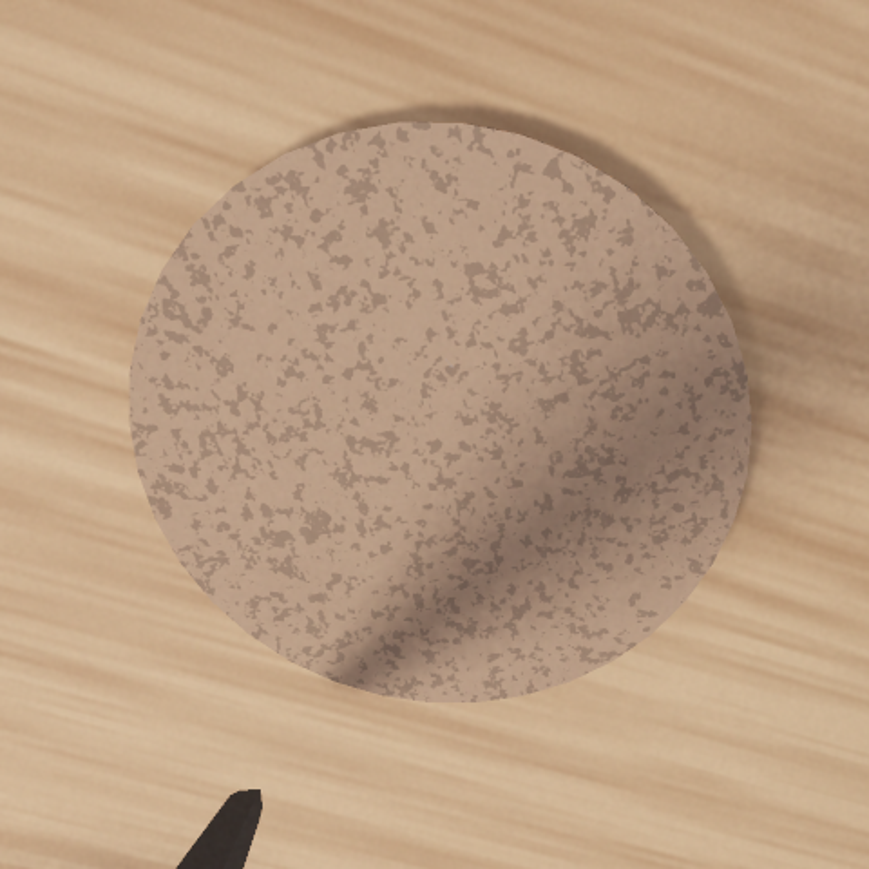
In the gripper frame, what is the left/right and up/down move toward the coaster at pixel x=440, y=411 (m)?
0.021 metres to the left and 0.058 metres up.
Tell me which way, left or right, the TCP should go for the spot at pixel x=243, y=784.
Left.
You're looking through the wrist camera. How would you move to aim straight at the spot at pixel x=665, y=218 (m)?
0.011 metres to the right and 0.085 metres up.
